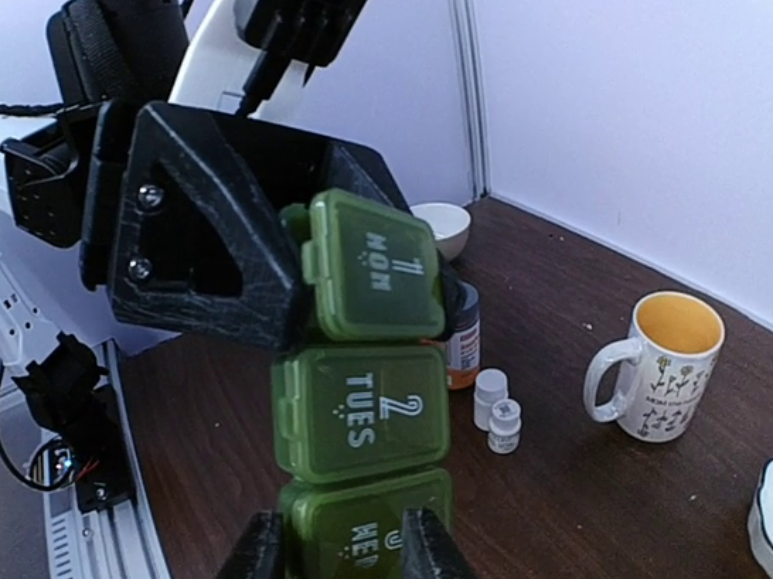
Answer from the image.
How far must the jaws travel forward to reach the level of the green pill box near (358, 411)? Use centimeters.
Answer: 1.2 cm.
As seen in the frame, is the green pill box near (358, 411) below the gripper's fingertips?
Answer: No.
